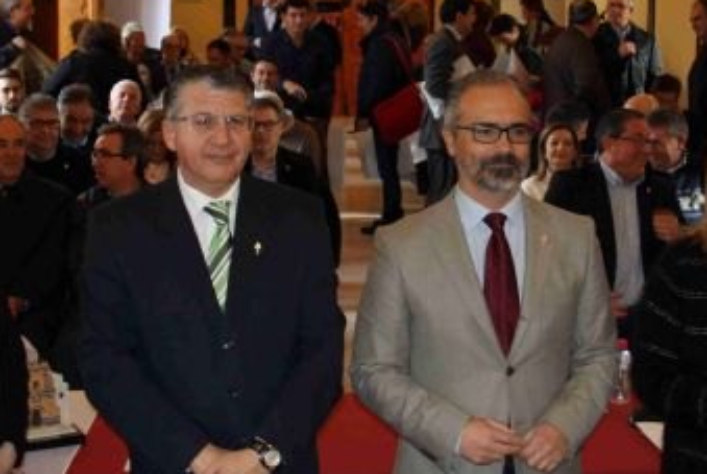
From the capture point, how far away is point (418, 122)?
11471mm

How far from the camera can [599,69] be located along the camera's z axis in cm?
1148

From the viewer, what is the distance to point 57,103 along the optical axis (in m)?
7.87

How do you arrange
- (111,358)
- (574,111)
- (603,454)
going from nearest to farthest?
1. (111,358)
2. (603,454)
3. (574,111)

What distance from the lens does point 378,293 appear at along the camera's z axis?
3.62 m

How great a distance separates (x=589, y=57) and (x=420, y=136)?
126 centimetres

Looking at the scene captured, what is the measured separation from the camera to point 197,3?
1899 cm

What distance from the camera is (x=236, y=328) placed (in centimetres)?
342

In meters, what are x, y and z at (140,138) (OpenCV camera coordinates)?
(-0.78, -0.36, 6.15)

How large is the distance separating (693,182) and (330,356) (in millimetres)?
5463

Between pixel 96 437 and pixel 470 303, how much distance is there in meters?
1.30

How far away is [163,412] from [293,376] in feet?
0.95

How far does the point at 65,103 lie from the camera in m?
7.53

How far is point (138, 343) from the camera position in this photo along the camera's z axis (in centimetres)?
345

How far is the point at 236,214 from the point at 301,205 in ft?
0.48

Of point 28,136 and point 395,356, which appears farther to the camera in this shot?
point 28,136

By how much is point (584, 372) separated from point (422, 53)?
881cm

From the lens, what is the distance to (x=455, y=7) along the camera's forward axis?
11665 millimetres

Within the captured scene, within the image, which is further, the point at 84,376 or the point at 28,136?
the point at 28,136

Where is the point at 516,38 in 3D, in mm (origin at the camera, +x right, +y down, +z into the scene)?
(1265, -1540, 13044)

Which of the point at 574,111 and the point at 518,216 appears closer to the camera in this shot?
the point at 518,216

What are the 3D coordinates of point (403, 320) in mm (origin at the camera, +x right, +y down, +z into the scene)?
(107, 178, 3610)

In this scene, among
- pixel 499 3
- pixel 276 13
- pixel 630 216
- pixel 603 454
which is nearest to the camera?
pixel 603 454
